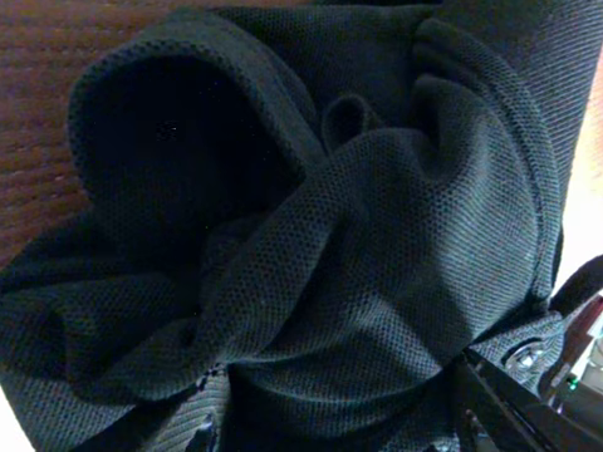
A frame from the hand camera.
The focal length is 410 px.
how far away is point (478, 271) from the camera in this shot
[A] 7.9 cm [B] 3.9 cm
A
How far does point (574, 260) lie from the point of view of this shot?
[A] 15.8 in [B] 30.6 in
A
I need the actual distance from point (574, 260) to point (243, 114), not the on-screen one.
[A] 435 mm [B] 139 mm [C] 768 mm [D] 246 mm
A
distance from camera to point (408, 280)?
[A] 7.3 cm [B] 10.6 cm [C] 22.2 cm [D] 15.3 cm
A
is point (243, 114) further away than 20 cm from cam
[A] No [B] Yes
A
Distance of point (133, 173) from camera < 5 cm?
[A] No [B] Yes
A
